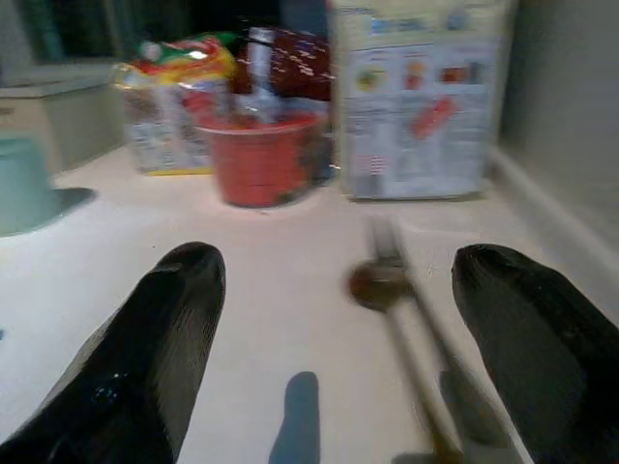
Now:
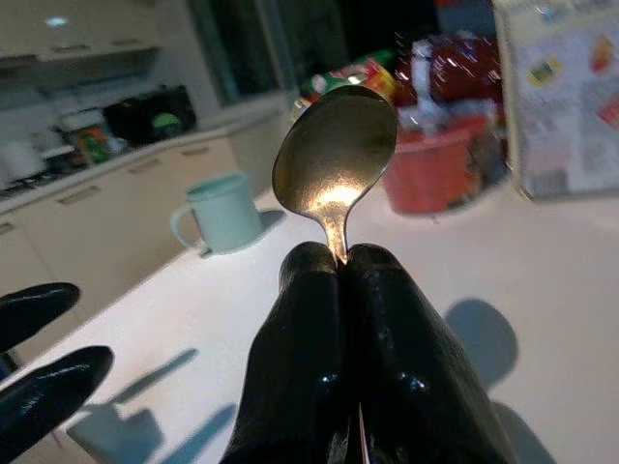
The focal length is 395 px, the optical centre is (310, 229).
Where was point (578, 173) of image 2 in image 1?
[391, 179]
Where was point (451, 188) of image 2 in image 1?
[280, 182]
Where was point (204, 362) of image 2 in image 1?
out of view
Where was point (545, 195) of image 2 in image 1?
[363, 197]
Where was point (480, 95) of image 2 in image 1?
[314, 91]
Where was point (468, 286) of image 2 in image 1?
[285, 283]
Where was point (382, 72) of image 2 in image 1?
[221, 52]
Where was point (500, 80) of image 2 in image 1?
[332, 80]
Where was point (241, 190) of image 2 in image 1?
[27, 158]
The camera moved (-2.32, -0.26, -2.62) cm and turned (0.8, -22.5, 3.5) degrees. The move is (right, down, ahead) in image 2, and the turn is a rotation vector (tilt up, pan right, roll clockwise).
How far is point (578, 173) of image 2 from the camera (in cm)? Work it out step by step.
Same point in image 1: (391, 179)
Lens distortion: small
Without the rotation = (391, 179) rotated by (-0.8, 22.5, -3.5) degrees = (573, 165)
Parallax in y = 165 - 173 = -8 px, too small to triangulate
Estimated depth ≈ 34.5 cm
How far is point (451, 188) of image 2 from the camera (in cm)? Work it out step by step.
Same point in image 1: (280, 182)
Lens distortion: small
Without the rotation = (280, 182) rotated by (-0.8, 22.5, -3.5) degrees = (436, 183)
Parallax in x = 436 - 451 = -15 px
Pixels from centre = 436 - 310 = 126 px
Depth = (focal length * move right - pixels from centre * move ahead) / parallax = (395 * (-2.32) - 126 * (-2.62)) / (-15) = (-916.4 - (-330.12)) / (-15) = -586.28 / (-15) = 39.1 cm
